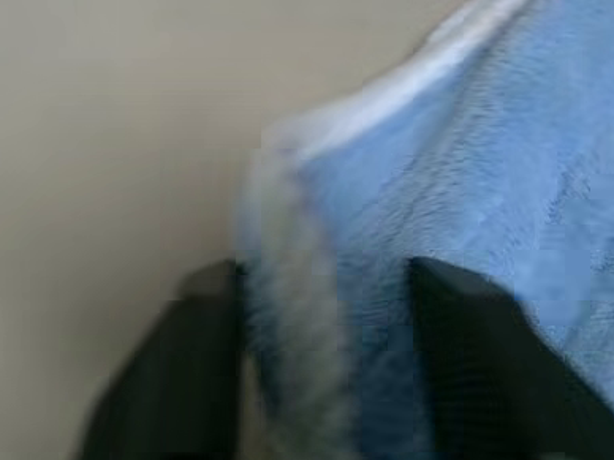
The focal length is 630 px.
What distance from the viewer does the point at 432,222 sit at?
10.8 centimetres

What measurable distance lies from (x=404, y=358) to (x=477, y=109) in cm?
5.2

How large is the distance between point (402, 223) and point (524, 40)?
0.05 meters

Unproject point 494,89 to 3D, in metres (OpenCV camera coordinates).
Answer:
(0.036, -0.027, 0.123)

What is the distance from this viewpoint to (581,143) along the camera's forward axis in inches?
5.11

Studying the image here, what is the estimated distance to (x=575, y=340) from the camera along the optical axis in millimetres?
114

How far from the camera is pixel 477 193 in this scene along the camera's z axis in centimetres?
11.3

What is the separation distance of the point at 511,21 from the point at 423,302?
0.08 metres

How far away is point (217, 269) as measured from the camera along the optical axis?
0.272 ft

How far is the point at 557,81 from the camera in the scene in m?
0.13

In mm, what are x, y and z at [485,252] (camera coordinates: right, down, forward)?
(31, 4, 111)

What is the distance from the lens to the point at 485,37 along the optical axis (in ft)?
0.44

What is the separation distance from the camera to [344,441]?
3.48 inches

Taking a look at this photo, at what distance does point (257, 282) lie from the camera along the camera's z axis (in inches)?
3.80

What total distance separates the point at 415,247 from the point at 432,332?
2.2cm

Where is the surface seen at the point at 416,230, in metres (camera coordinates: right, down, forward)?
(0.018, 0.000, 0.107)
